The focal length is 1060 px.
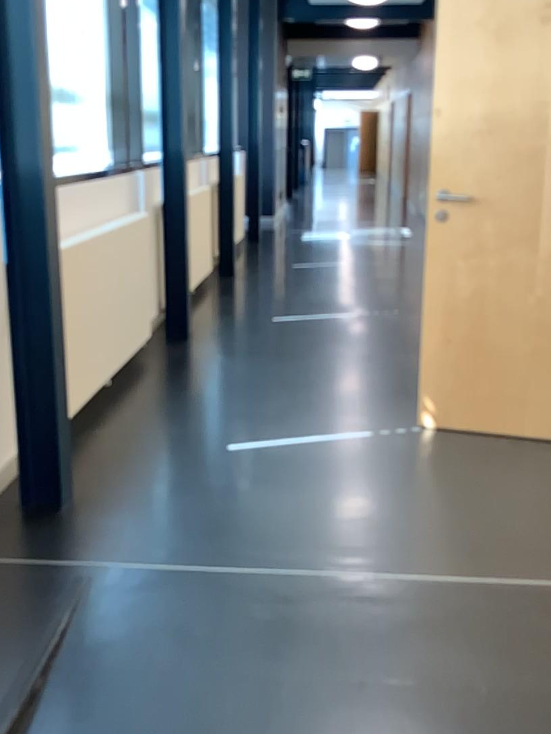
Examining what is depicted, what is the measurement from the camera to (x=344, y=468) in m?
4.20

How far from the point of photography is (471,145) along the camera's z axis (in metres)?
4.54

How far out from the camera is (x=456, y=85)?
451 cm

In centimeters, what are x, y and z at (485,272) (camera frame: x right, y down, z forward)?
(91, -41, 463)

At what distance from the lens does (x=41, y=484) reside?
3.67 metres

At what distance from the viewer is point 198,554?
337cm

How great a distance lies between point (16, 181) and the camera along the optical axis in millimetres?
3564

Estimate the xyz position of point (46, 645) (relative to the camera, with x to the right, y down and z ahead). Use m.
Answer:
(-0.61, 0.74, 2.77)

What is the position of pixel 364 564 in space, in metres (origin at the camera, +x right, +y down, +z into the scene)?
(0.28, 0.63, 3.31)

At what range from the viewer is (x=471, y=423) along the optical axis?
4.78 metres

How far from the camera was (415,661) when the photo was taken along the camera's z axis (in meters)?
2.75

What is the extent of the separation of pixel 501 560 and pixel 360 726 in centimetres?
105

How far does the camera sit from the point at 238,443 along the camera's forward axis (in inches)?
177
